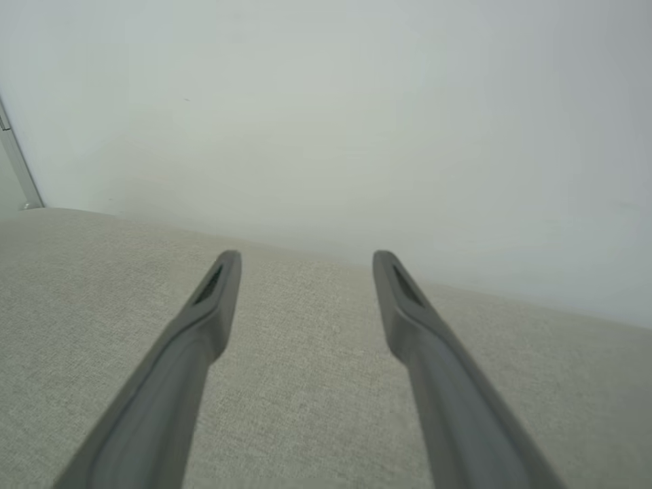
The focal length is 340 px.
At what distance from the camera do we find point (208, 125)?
57.6 centimetres

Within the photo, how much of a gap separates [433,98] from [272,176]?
28.2 centimetres

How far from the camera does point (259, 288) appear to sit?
1.171ft

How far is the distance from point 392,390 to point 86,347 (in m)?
0.26

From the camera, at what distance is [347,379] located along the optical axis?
0.26m

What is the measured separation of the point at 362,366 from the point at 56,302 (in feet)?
1.01

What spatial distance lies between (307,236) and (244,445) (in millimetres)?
432

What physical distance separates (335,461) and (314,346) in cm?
9.5

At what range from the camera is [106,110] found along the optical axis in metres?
0.63

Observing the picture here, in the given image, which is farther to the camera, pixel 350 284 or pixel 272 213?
pixel 272 213

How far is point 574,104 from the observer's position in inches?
16.44

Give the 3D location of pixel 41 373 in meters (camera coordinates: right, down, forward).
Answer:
(-0.226, 0.103, 0.242)

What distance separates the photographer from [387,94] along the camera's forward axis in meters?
0.47

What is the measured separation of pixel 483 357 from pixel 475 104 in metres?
0.33

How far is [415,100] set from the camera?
46.6 centimetres

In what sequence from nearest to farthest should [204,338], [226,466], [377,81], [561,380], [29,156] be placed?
[204,338]
[226,466]
[561,380]
[377,81]
[29,156]

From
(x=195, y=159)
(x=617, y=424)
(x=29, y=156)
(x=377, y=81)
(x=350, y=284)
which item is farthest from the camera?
(x=29, y=156)

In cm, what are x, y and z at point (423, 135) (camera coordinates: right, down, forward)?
(13.9, -15.6, 48.3)

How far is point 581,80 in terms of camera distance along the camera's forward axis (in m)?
0.41

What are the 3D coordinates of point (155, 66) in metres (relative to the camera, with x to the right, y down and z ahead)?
(-0.300, -0.314, 0.556)

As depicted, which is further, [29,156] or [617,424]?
[29,156]

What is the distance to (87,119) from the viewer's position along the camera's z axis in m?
0.66
